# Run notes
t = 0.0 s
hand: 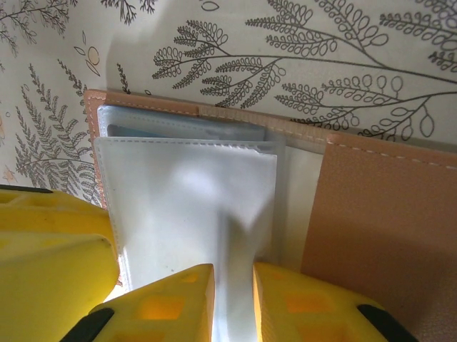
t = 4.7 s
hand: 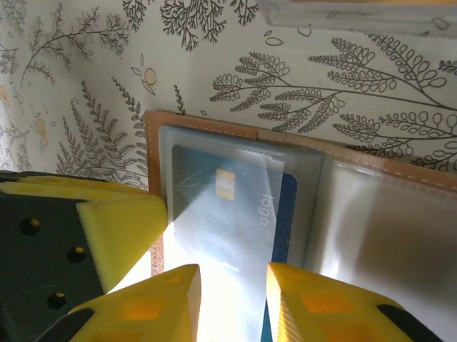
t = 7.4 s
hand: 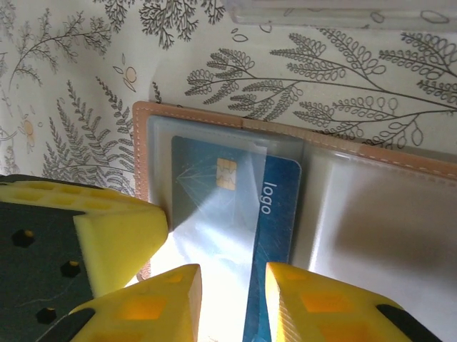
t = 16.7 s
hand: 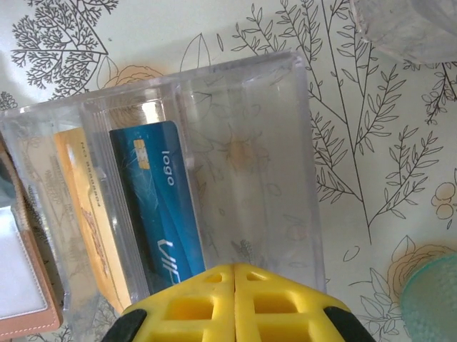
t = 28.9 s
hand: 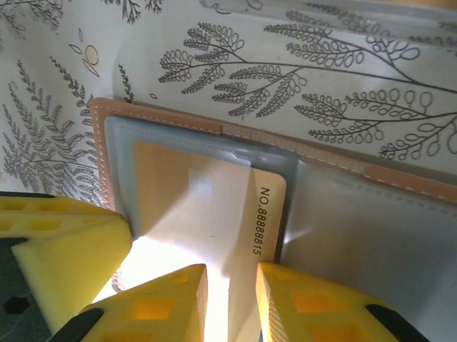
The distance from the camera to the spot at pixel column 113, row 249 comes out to 11cm.
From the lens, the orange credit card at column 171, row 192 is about 10cm away.
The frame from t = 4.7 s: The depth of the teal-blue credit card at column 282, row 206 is 9cm.
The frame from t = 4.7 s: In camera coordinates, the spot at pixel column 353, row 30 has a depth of 8cm.
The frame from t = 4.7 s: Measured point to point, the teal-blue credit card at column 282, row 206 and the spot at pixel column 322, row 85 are 4cm apart.
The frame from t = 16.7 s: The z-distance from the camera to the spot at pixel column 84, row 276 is 16cm.
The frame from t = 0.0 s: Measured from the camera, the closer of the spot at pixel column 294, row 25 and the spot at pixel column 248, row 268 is the spot at pixel column 294, row 25.
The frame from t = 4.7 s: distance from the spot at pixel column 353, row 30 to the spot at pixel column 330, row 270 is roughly 8cm
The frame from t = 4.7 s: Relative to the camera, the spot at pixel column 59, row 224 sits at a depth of 10cm.
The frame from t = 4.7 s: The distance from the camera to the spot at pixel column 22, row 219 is 9cm.
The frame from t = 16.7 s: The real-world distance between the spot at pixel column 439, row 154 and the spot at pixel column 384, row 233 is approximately 5cm.
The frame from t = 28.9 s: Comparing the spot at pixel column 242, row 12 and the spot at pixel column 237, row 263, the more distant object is the spot at pixel column 237, row 263.
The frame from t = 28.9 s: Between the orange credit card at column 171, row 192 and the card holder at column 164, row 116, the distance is 3cm.
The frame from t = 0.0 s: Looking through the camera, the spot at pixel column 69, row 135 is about 15cm away.
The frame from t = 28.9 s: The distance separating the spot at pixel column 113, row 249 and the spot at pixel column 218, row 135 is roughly 6cm.
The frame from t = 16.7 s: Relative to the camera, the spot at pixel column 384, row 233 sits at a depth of 14cm.
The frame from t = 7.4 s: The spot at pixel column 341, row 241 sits 9cm from the camera.
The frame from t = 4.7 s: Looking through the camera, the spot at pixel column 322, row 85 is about 9cm away.
